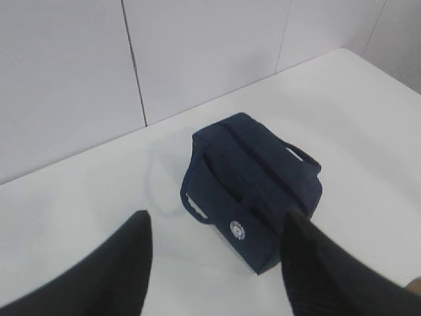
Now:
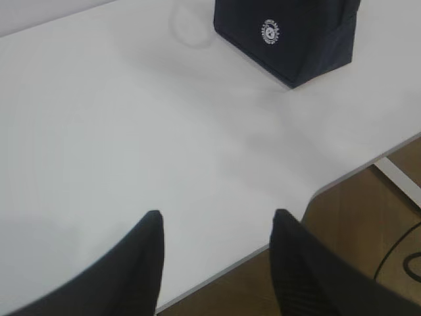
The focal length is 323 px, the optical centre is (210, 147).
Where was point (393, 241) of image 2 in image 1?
out of view
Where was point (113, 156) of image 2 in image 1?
out of view
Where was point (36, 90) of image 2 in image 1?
[13, 283]
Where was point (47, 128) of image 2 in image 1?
out of view
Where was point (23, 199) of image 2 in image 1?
out of view
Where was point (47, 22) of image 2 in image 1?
[21, 184]
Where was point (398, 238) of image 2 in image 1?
out of view
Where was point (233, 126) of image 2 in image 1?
out of view
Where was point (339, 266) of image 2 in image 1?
on the gripper
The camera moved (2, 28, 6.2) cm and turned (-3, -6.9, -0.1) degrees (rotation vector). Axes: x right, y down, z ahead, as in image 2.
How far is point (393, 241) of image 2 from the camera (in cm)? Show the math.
In image 1: out of view, so can't triangulate
Estimated depth ≈ 102.3 cm
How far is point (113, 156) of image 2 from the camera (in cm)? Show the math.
In image 1: out of view, so can't triangulate
Estimated depth ≈ 42.5 cm
